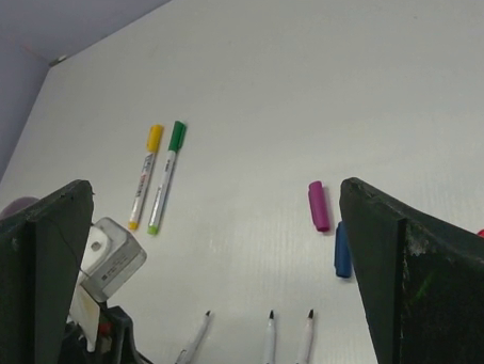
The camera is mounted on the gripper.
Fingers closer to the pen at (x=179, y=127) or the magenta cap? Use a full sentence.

Given the magenta cap and the pen at (x=179, y=127), the closer one to the gripper is the magenta cap.

